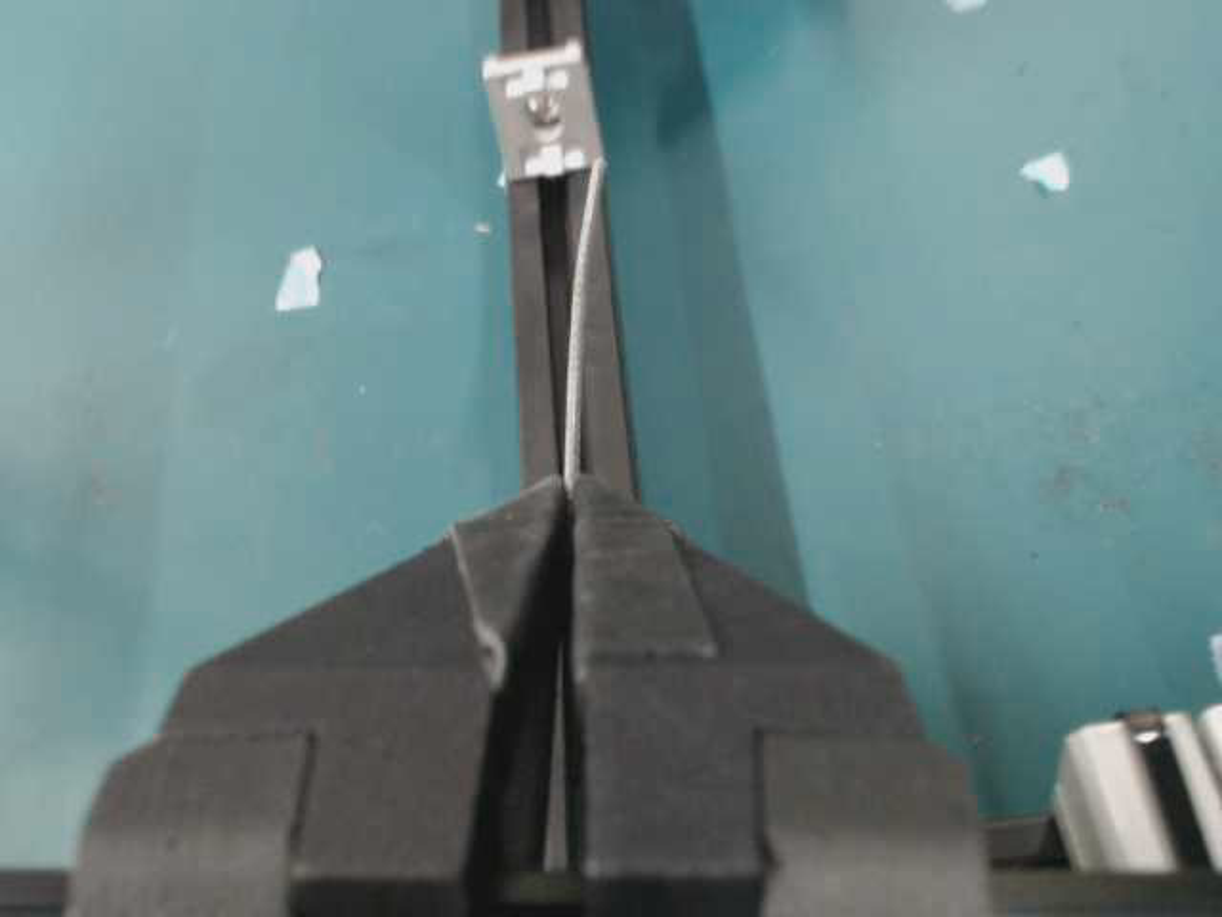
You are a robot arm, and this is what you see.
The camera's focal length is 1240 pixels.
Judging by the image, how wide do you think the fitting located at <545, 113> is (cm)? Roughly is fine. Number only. 2
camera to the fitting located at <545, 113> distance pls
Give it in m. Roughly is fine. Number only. 0.24
